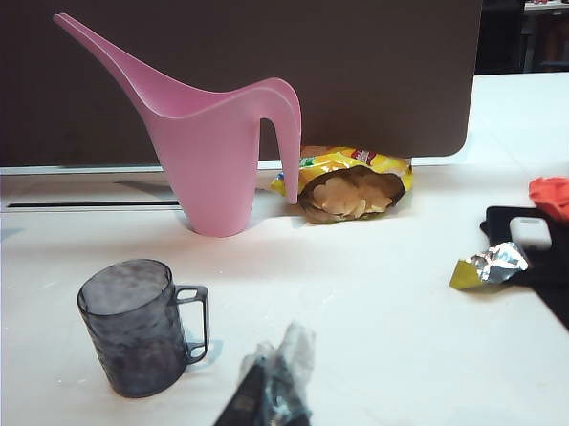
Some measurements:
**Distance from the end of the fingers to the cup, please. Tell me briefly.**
Roughly 30.1 centimeters.

